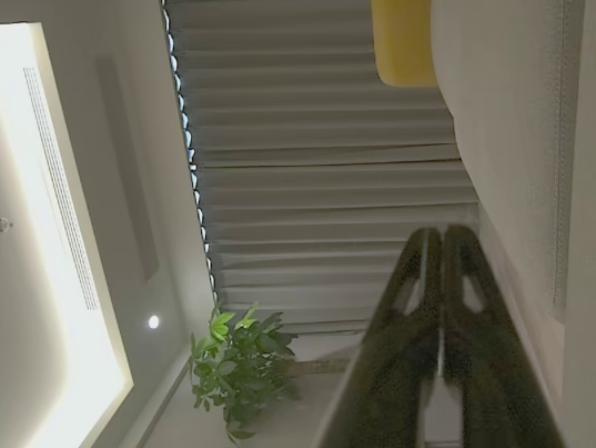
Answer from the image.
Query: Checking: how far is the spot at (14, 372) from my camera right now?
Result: roughly 2.98 m
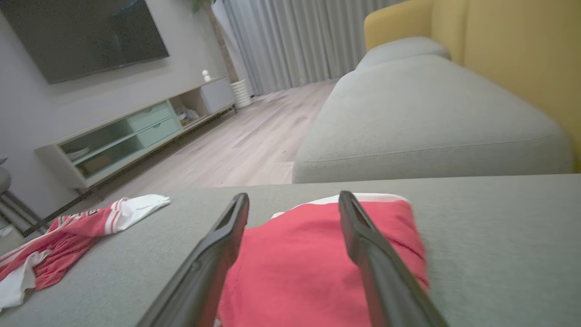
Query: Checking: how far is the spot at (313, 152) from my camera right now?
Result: roughly 0.55 m
